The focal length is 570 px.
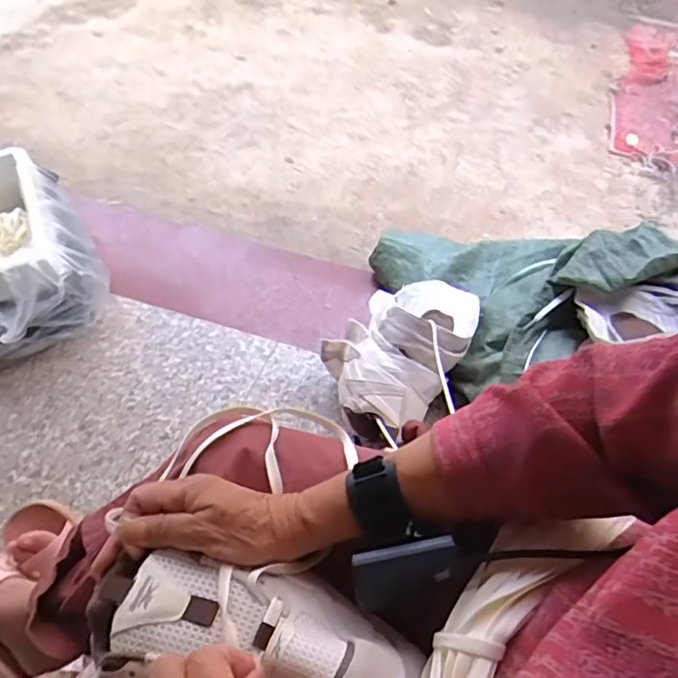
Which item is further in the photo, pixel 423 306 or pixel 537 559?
pixel 423 306

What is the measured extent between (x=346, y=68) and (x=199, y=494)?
76.45 inches

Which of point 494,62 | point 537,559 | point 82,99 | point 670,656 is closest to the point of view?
point 670,656

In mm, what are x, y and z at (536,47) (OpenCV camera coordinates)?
(745, -1081, 2227)

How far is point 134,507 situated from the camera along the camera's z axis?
15.33 inches

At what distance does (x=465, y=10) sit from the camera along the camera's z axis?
7.698 ft

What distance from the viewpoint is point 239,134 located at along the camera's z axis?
1646 mm

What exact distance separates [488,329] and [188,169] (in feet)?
3.041

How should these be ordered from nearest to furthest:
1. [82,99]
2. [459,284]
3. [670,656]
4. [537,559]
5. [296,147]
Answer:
1. [670,656]
2. [537,559]
3. [459,284]
4. [296,147]
5. [82,99]

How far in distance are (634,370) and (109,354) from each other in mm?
961

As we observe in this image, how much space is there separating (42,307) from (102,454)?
10.75 inches

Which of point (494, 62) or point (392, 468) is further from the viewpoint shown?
point (494, 62)

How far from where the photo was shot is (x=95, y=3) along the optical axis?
7.676 ft

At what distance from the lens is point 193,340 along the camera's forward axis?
108.8 centimetres

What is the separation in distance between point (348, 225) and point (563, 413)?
1.050 m

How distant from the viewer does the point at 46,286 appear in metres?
0.961

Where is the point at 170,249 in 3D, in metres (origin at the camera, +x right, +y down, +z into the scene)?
(-0.358, -0.185, 1.284)

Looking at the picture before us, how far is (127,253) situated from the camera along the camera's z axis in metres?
1.298

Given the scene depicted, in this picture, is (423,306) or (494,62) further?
(494,62)

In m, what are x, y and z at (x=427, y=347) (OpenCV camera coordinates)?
(0.136, 0.015, 0.865)

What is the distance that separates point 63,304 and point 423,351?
2.021 ft

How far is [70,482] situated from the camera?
0.924 metres

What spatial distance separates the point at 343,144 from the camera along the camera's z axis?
1.631 metres
